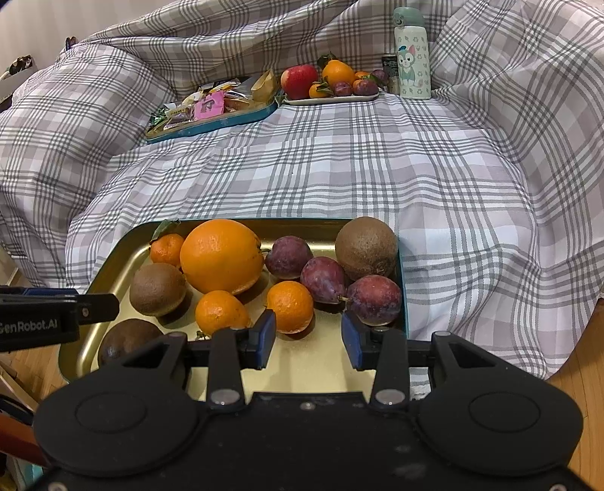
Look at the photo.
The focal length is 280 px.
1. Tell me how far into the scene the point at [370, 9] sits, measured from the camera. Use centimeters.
40.5
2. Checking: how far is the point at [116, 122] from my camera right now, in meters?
0.473
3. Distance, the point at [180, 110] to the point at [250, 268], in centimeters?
46.5
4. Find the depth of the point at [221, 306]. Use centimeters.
20.0
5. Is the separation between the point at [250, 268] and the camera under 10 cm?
no
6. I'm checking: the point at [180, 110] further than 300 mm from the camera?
yes
